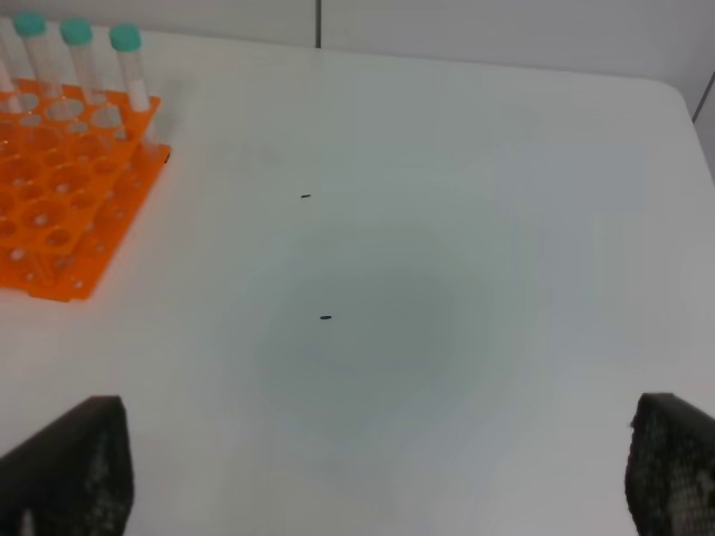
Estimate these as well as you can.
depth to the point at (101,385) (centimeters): 42.3
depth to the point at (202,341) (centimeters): 44.8
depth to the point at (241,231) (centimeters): 51.2
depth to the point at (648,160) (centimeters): 58.6
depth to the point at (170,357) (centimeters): 43.8
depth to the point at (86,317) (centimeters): 45.5
